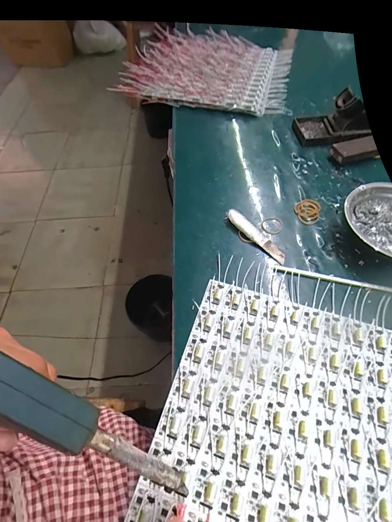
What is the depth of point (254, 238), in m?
0.360
